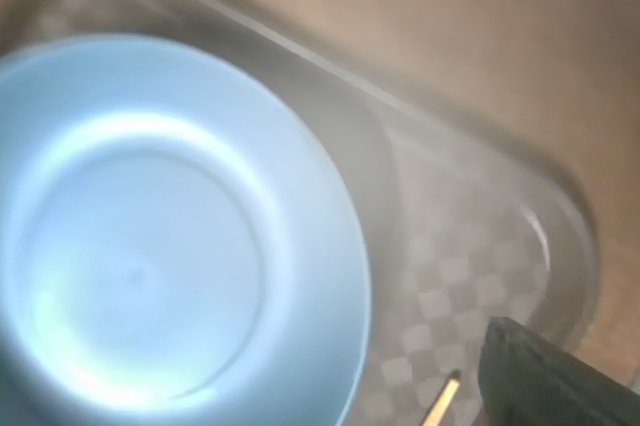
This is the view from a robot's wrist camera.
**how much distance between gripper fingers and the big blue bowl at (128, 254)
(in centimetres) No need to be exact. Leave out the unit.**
17

